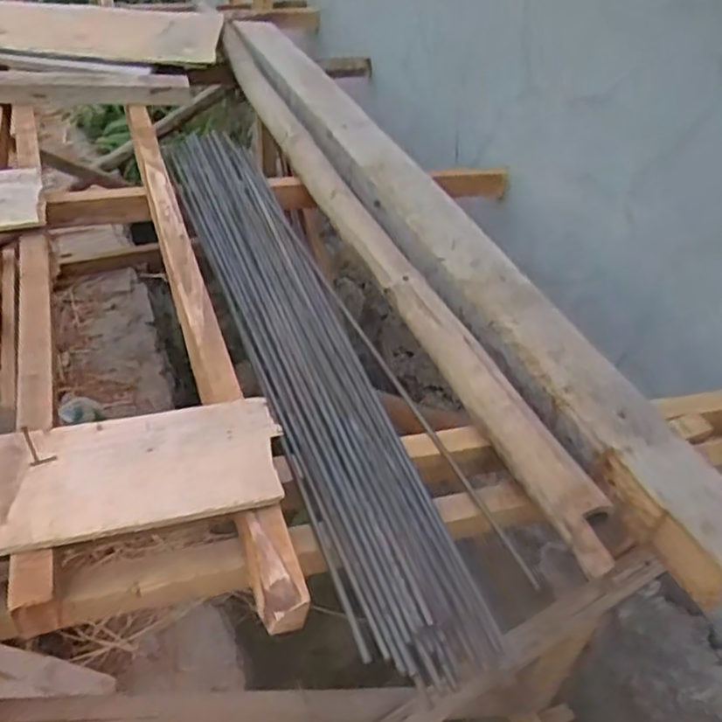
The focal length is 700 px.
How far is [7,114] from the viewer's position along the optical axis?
4.501ft

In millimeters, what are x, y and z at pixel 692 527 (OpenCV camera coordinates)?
(353, 177, 741)

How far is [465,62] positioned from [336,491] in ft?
3.681

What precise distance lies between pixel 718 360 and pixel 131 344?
1789mm

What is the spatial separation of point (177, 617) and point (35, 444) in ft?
3.557

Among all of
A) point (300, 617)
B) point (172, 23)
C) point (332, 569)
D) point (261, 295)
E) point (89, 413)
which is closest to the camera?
point (300, 617)

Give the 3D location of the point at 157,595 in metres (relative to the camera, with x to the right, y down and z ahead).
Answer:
(-0.201, 0.233, 0.691)

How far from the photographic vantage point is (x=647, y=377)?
4.198ft

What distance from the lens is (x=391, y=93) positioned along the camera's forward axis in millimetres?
1833

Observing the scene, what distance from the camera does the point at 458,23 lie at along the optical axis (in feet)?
4.908

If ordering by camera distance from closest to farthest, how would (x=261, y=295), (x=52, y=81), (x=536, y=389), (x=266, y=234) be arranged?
(x=536, y=389)
(x=261, y=295)
(x=266, y=234)
(x=52, y=81)

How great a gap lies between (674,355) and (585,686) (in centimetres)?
82.1

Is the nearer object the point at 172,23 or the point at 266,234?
the point at 266,234

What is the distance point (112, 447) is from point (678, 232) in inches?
32.95

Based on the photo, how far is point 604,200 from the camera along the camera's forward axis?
117.8 centimetres

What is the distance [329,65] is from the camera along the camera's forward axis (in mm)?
1952

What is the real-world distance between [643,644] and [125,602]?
3.425 ft

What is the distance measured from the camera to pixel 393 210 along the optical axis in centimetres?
116.9

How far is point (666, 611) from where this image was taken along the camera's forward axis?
1334mm

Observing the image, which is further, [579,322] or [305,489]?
[579,322]

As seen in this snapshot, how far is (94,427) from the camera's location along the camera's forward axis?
73.7 centimetres

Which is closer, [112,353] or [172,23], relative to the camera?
[172,23]

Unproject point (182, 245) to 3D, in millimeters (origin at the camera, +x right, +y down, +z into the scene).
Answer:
(-262, -170, 1022)
